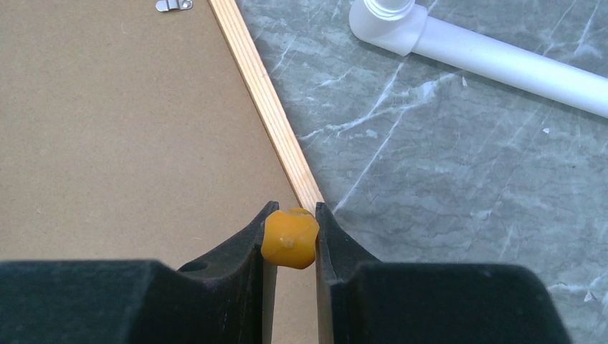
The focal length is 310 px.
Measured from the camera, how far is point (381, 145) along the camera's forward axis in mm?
231

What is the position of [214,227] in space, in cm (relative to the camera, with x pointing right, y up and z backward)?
(-6.4, -3.8, -20.7)

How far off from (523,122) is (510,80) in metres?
0.038

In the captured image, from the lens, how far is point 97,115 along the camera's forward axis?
0.203 metres

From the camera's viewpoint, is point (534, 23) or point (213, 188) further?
point (534, 23)

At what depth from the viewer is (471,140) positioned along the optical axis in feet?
0.777

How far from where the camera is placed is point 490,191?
237 mm

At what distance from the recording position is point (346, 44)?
23.1 cm

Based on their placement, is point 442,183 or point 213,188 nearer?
point 213,188

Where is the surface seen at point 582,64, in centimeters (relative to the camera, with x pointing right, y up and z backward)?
(22.0, 8.5, -24.8)

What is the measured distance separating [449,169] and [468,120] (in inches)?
1.61

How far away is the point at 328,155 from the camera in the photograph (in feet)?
0.745

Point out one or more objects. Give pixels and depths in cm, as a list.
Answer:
- knob (289, 238): 9.6 cm

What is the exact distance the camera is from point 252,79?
20.4 cm

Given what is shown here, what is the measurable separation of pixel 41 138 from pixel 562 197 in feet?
1.237

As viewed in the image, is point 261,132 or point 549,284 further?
point 549,284

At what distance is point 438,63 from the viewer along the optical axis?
0.237 metres

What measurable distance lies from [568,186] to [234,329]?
0.286 metres
